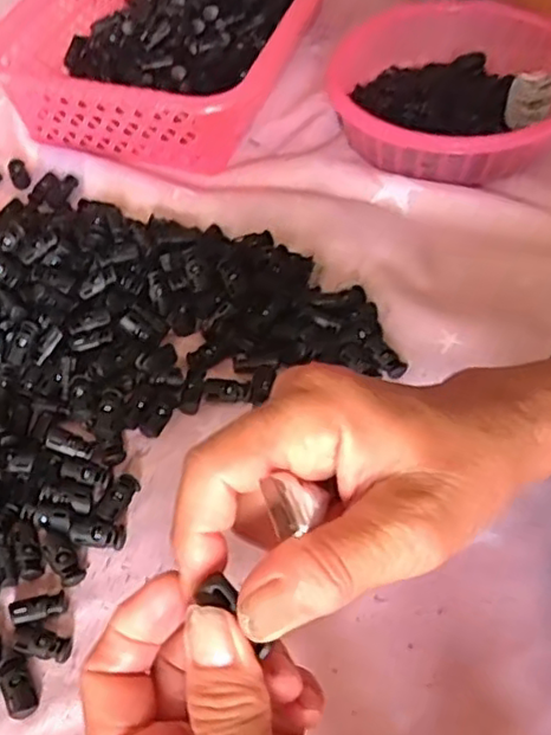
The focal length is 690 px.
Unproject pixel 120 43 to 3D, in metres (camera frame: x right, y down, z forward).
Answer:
(-0.128, -0.253, 0.557)

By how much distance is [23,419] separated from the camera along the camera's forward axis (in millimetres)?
377

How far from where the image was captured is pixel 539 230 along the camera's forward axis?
462 mm

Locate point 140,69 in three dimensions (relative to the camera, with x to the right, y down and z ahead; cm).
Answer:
(-11.1, -23.1, 55.4)

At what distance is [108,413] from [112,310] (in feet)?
0.265

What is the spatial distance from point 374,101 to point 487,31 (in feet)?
0.311

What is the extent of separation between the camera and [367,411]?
0.717ft

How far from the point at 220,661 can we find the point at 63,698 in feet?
0.475

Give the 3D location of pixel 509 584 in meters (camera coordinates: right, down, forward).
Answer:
(0.105, 0.102, 0.328)

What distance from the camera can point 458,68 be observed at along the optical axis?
55.1cm

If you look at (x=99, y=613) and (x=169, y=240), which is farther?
(x=169, y=240)

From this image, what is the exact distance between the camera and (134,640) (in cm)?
21.2

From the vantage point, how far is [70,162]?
20.23 inches

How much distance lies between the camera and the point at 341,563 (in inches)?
7.89

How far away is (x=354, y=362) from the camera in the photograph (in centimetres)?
40.5

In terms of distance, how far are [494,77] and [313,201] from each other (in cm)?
18.8

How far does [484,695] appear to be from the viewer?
0.982 feet

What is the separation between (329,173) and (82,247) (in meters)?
0.180

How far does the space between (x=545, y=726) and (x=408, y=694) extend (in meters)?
0.056
